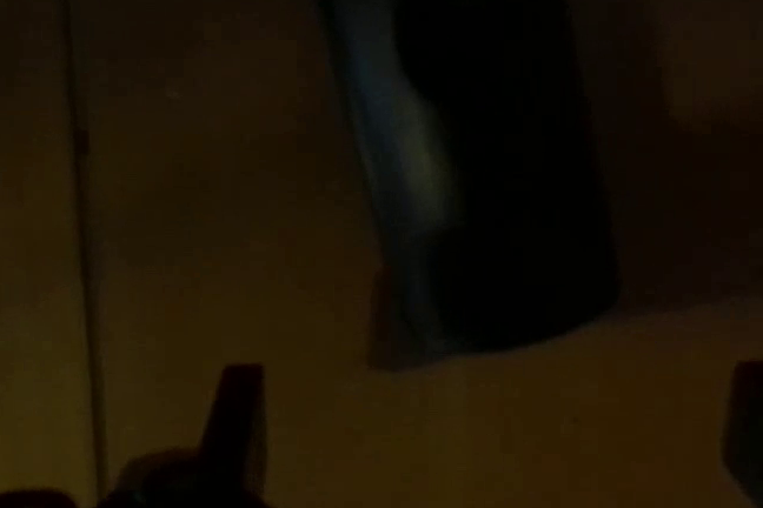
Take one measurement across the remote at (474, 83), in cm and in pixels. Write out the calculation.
True span ~ 4.1 cm
Opposite edges: (348, 111), (576, 61)
Apparent span = sqrt((576 - 348)**2 + (111 - 61)**2) = 233 px
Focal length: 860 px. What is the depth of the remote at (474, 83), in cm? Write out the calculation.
Depth = focal length * true span / apparent span = 860 * 4.1 / 233 = 15.1 cm
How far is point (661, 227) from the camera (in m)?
0.171
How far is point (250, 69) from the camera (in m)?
0.160
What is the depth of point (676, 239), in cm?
17.1
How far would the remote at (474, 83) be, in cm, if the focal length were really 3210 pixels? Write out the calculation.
Depth = focal length * true span / apparent span = 3210 * 4.1 / 233 = 56.5 cm
